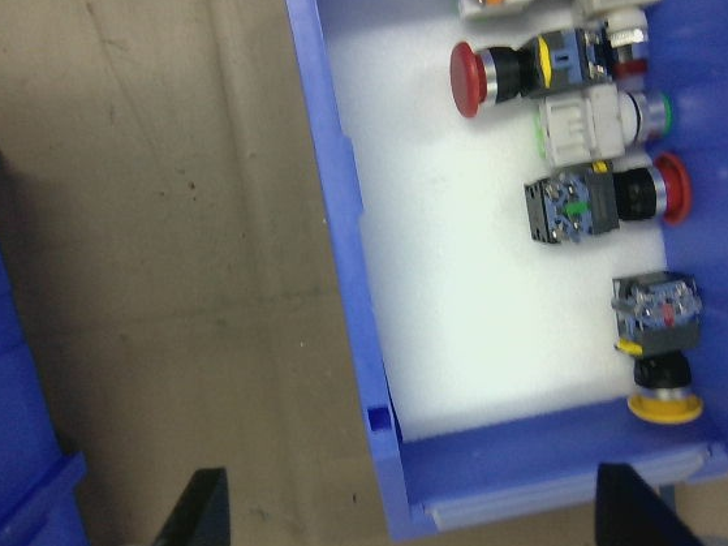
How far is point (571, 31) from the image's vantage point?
29.6 centimetres

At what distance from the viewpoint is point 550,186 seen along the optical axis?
32.3 cm

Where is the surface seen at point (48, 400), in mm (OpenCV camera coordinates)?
(-184, 74, 353)

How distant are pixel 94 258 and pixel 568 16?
11.81 inches

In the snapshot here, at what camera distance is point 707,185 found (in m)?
0.31

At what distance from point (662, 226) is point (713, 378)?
3.55 inches

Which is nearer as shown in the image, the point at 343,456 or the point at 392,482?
the point at 392,482

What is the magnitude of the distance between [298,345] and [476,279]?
0.364ft

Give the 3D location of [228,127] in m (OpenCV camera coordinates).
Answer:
(-0.078, -0.084, 0.346)

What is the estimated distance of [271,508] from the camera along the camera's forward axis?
366 mm

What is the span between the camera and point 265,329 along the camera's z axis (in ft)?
1.16

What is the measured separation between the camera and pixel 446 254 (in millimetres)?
351

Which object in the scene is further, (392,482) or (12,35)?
(12,35)

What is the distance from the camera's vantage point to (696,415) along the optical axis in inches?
13.32

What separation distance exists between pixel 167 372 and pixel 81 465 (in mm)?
75

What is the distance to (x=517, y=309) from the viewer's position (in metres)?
0.36

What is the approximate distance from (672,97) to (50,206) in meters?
0.35

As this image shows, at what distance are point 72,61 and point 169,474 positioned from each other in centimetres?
24.5

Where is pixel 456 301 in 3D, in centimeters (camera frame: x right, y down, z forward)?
(5.4, 1.7, 35.4)

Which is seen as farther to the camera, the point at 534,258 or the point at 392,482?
the point at 534,258

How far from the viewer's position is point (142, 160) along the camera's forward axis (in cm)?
34.6
